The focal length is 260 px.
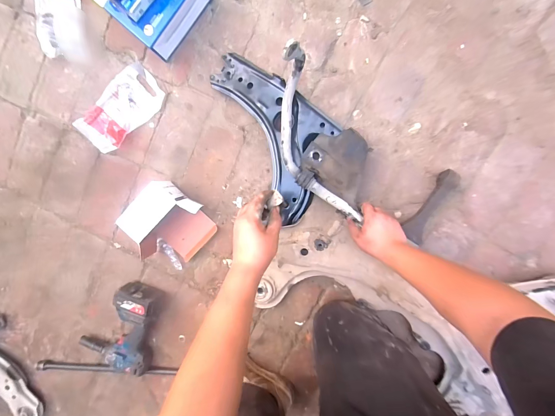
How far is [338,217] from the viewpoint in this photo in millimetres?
619

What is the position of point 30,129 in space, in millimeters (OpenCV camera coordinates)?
(-674, -214, 716)

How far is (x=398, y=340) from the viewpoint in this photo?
558 mm

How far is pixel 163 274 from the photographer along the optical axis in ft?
2.467

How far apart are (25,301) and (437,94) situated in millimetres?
1287

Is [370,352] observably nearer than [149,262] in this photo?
Yes

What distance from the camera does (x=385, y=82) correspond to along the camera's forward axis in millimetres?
646

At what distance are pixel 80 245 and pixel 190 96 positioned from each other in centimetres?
53.4

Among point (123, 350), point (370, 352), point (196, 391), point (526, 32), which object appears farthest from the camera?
point (123, 350)

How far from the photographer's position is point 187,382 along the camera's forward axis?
31.2 cm

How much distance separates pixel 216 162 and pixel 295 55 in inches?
12.89

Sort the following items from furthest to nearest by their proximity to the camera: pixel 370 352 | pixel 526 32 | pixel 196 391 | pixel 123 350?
pixel 123 350 > pixel 526 32 > pixel 370 352 > pixel 196 391

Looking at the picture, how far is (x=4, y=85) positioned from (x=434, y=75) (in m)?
1.103

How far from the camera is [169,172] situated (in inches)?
28.11

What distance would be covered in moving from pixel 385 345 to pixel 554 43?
2.436 ft

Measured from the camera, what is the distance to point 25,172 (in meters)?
0.735

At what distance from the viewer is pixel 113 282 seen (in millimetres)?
752

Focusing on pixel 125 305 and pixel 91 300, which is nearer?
pixel 125 305

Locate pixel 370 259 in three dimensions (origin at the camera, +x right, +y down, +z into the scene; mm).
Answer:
(222, 123, 628)

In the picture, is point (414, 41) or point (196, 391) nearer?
point (196, 391)

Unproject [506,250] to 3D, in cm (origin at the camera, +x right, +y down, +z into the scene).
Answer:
(57.1, 10.6, 65.5)

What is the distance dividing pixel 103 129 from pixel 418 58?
2.625 ft

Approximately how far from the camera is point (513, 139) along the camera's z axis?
1.981 ft
